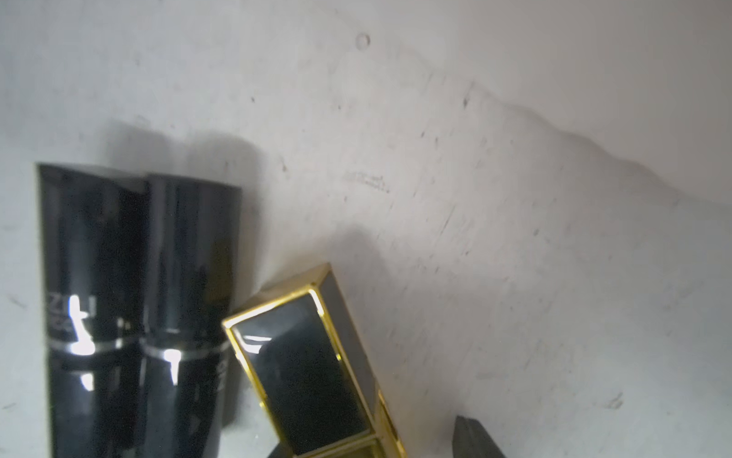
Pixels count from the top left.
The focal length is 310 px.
Seen from the camera, pixel (593, 443) lies at a depth of 95 mm.
As far as I can tell, pixel (677, 11) is 84 mm from the camera.
The vector from pixel (127, 209) to pixel (593, 443) has a length of 149 mm.
Between pixel (653, 141) and pixel (677, 11), the distance is 29 mm.
Pixel (703, 94) lies at a distance from pixel (712, 108) of about 4 mm.
The range from the camera to pixel (653, 141) is 87 mm.
The depth of pixel (703, 94) is 86 mm.
The camera's distance to pixel (712, 108) comes out to 86 mm.
